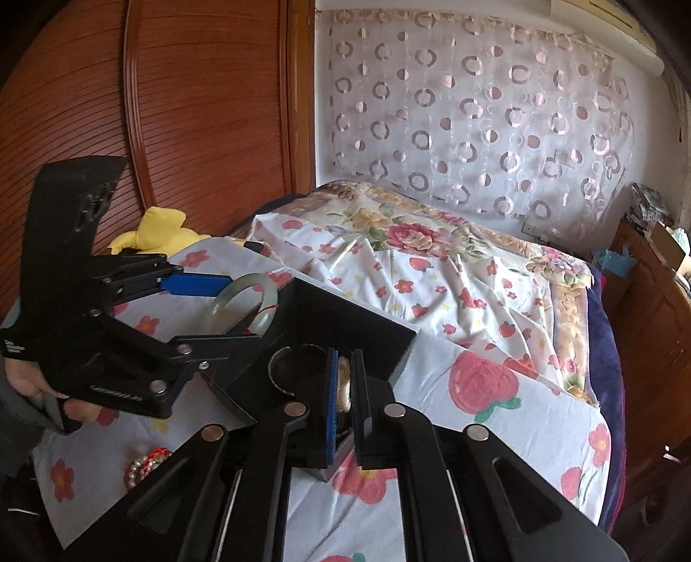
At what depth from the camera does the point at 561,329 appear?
0.60m

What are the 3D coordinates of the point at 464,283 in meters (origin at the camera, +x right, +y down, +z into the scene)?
(0.361, -0.024, 0.744)

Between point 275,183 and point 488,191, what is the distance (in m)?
1.40

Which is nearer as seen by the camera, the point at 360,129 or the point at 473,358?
the point at 473,358

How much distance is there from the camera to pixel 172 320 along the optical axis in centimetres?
28.5

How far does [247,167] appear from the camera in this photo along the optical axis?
3.212ft

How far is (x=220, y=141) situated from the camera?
812 mm

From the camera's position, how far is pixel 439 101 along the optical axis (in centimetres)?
136.2

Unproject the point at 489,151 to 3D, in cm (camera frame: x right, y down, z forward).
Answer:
(96.2, -93.3, 139.8)

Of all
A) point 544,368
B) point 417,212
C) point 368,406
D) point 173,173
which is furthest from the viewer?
point 417,212

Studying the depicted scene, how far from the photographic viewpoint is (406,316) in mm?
667

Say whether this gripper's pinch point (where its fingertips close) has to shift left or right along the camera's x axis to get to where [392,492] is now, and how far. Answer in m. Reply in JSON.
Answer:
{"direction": "right", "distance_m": 0.035}

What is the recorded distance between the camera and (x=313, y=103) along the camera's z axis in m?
1.76

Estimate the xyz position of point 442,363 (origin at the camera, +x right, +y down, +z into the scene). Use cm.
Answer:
(9.7, 7.1, 24.6)

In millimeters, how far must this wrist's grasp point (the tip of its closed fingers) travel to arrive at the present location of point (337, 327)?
112

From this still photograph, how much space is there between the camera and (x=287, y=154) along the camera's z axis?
3.740ft

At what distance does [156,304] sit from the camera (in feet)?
1.00

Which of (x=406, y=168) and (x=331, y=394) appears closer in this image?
(x=331, y=394)

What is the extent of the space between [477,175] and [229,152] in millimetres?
1543

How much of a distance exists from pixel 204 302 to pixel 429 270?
68.5 centimetres

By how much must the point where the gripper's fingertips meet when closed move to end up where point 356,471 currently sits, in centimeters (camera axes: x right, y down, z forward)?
(0.8, 10.0, 3.9)

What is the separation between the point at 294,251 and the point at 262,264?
0.39m

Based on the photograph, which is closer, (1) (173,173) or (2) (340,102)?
(1) (173,173)

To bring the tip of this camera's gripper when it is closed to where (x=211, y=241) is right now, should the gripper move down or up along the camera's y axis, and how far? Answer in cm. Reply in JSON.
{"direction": "up", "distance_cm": 12.7}

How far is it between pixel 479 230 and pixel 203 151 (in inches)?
45.88

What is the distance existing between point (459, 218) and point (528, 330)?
2.324ft

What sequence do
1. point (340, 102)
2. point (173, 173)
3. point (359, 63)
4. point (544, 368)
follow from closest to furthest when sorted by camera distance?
point (544, 368), point (173, 173), point (359, 63), point (340, 102)
